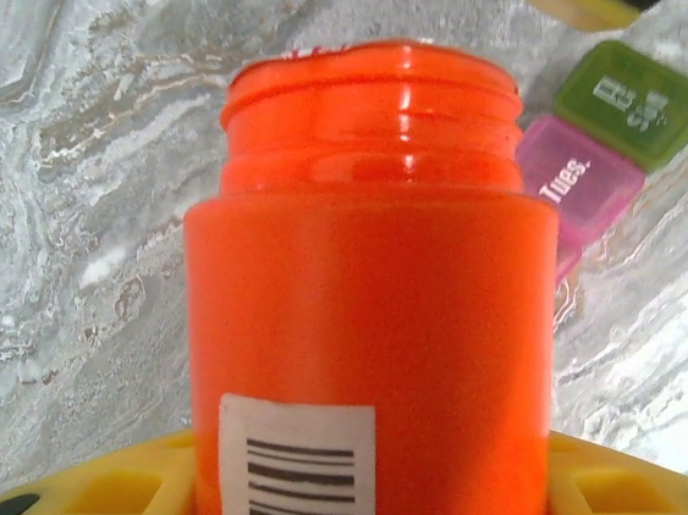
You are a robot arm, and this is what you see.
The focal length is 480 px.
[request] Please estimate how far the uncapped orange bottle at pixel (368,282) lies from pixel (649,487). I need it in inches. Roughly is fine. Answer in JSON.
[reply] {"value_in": 2}
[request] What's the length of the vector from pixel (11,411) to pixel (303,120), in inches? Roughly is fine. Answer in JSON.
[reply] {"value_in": 11}
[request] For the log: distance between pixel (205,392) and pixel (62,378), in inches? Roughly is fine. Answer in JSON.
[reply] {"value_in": 9}
